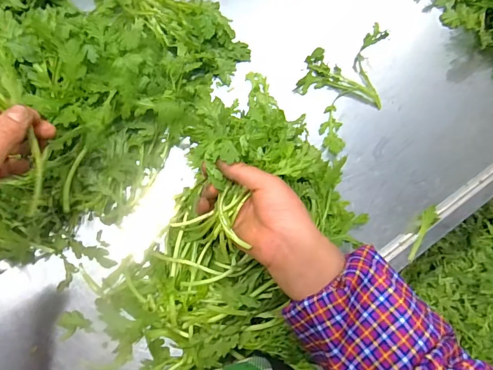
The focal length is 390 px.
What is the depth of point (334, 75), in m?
0.50
